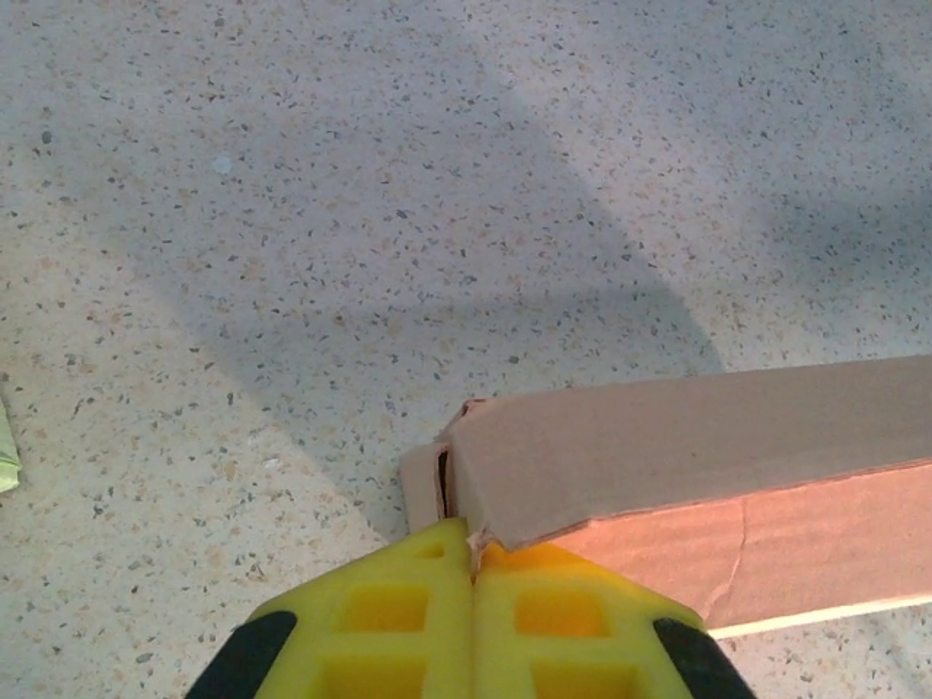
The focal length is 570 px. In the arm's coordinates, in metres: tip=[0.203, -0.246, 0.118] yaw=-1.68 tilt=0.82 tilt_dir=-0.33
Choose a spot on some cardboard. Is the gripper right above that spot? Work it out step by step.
Cardboard: at (755, 447)
Going straight down, the gripper lands at: (403, 547)
Offset right in the picture: about 0.059 m
Offset up in the picture: about 0.021 m
Picture right, in the arm's axes = (cos(yaw), sin(yaw)) = (cos(-1.68), sin(-1.68)) = (-0.109, -0.994)
Picture up, in the arm's axes = (-sin(yaw), cos(yaw)) = (0.994, -0.109)
Move = offset right * picture right + offset up * picture up = 0.059 * (-0.109, -0.994) + 0.021 * (0.994, -0.109) = (0.014, -0.061) m
New position = tip + move = (0.203, -0.246) + (0.014, -0.061) = (0.217, -0.307) m
Distance to move = sqrt(0.014^2 + (-0.061)^2) = 0.063 m
Lined up (within 0.02 m)? 0.063 >= 0.02, so no
